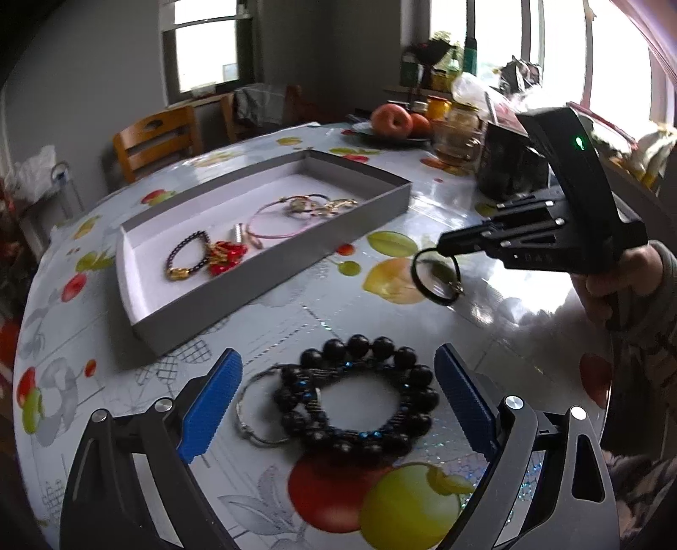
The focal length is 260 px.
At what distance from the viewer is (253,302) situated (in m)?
0.19

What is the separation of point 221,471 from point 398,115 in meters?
0.62

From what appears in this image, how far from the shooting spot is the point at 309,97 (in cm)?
127.4

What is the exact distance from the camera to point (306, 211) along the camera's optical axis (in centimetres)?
27.2

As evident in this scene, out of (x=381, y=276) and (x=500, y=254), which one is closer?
(x=500, y=254)

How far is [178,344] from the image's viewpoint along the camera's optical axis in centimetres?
15.5

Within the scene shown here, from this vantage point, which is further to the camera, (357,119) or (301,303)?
(357,119)

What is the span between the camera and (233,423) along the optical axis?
12.4 cm

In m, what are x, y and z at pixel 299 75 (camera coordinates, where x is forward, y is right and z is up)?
(1.156, -0.228, 1.184)

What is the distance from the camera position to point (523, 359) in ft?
0.49

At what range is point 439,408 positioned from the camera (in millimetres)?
131

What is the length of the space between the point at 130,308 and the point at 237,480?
13.2 cm

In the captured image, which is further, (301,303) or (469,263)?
(469,263)

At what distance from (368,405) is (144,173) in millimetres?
1319

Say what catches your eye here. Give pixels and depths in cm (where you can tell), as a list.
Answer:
- dark box (508,161): 28.8 cm
- thin black cord bracelet (436,277)
- grey tray (271,271): 18.8 cm
- silver bangle (254,415)
- black bead bracelet (360,398)

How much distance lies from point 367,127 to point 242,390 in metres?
0.63

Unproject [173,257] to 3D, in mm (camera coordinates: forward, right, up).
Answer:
(230, -171, 23)

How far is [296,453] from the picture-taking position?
0.11 m
